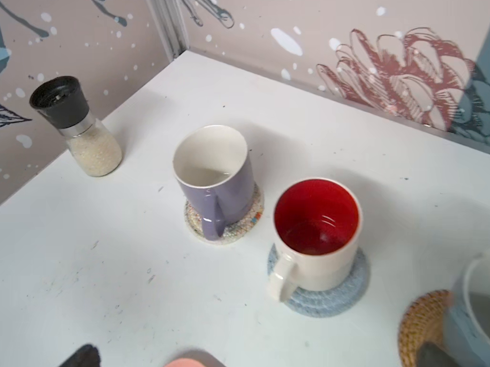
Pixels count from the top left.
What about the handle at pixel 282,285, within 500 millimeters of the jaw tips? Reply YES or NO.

YES

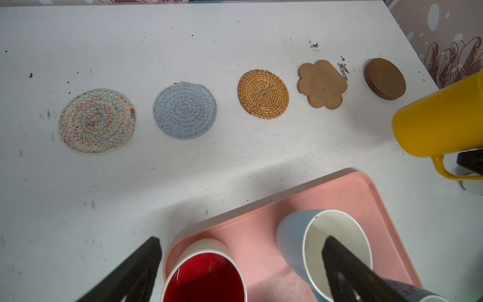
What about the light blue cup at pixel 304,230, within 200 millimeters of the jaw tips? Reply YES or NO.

YES

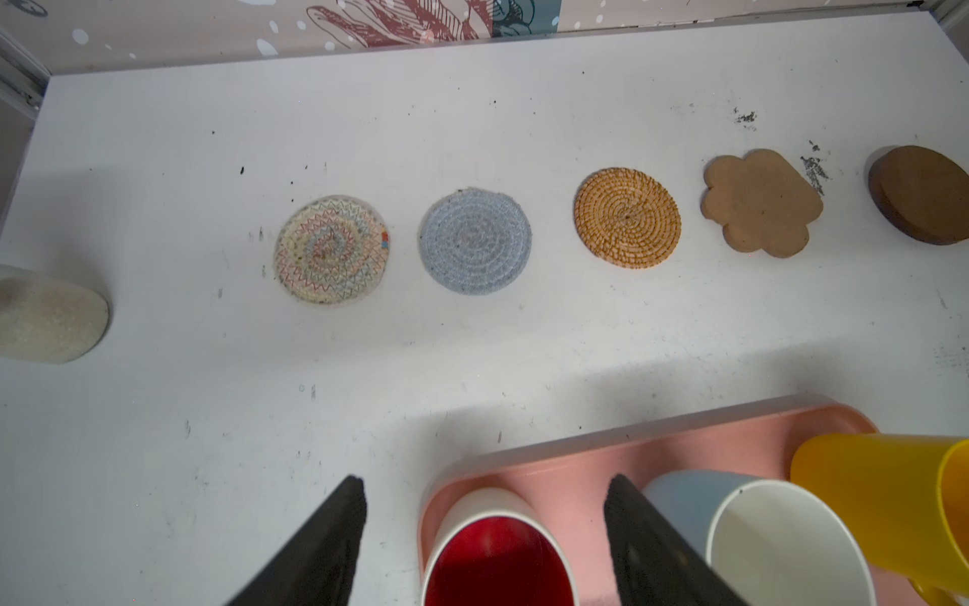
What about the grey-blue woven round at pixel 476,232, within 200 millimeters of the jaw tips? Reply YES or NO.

NO

